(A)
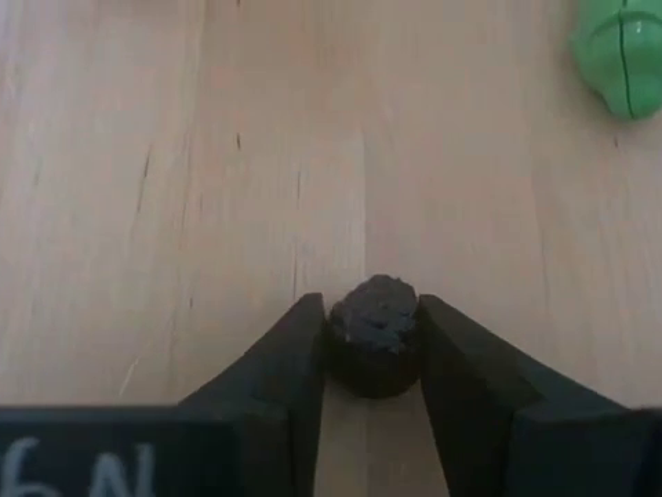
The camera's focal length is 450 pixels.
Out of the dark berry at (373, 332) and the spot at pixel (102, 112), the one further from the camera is the spot at pixel (102, 112).
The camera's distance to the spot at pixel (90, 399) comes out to 0.102 metres.
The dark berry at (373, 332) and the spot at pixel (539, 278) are 0.050 metres apart.
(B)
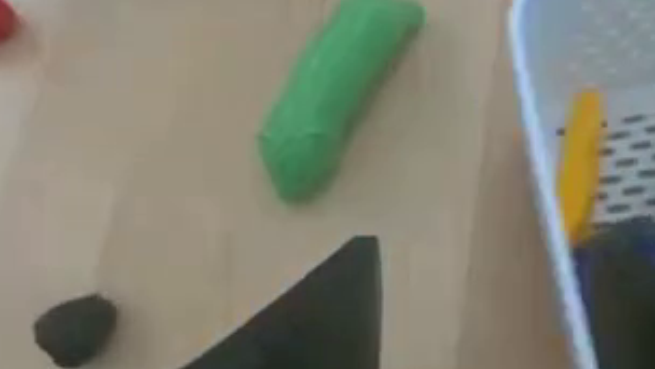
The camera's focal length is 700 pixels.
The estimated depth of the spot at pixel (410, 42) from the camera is 0.282 metres.
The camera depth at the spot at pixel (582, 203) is 0.238 metres.
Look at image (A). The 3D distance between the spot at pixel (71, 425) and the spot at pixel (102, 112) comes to 0.106 metres.
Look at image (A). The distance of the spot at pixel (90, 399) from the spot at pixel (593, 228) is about 0.132 metres.
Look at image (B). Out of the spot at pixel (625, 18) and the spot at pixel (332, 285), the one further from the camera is the spot at pixel (625, 18).
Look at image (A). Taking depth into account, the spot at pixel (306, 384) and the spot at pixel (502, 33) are 0.118 metres apart.
